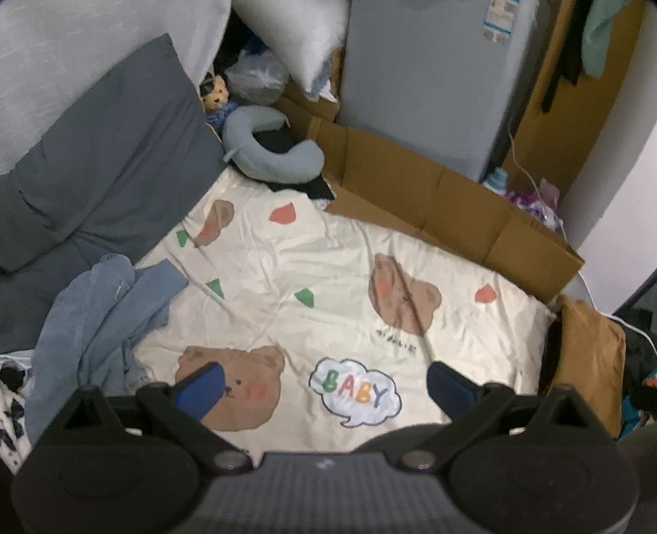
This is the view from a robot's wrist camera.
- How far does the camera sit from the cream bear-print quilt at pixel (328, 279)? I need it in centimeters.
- I'd say 70.0cm.
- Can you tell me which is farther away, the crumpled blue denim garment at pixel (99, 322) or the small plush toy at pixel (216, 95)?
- The small plush toy is farther.
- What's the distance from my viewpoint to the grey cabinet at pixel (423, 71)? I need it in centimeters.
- Roughly 62.6cm from the viewpoint.
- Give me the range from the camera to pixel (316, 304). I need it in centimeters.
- 65.8cm.
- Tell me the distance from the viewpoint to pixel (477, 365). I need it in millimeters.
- The camera is 593mm from pixel (477, 365).
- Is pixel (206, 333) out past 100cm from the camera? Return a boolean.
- False
